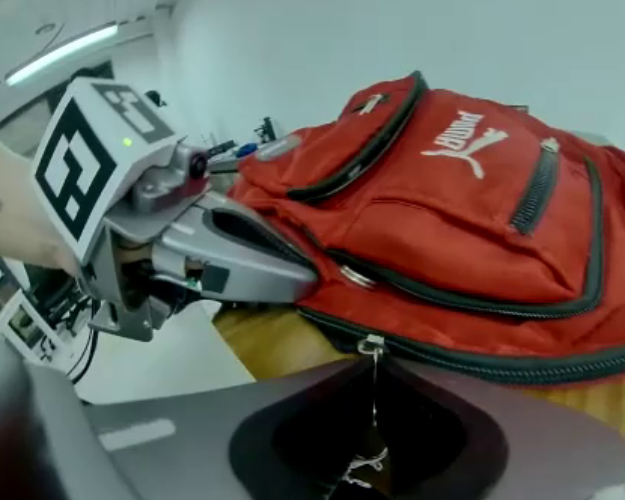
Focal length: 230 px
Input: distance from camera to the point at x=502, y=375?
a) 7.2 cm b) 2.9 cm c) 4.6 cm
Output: a)
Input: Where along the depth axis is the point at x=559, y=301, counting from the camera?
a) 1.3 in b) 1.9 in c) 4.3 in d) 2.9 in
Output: d)
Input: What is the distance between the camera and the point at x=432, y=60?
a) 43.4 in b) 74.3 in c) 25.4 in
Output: c)
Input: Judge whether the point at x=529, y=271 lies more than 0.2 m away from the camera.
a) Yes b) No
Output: b)
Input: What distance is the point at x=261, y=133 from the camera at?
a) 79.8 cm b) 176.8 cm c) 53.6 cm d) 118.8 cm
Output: b)
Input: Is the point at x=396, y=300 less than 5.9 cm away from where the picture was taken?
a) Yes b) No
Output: b)
